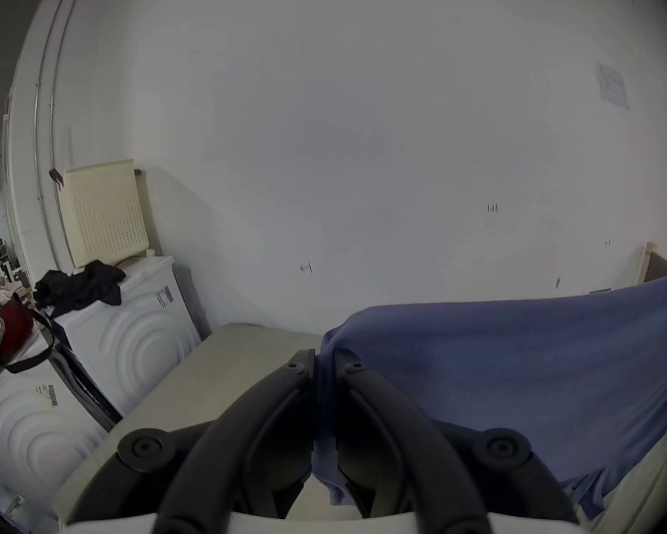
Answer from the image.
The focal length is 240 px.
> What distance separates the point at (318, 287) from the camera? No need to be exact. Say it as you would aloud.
eight hundred ninety-three millimetres
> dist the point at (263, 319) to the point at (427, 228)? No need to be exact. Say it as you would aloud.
seven hundred seventy-five millimetres
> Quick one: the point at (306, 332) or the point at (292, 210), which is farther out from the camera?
the point at (306, 332)
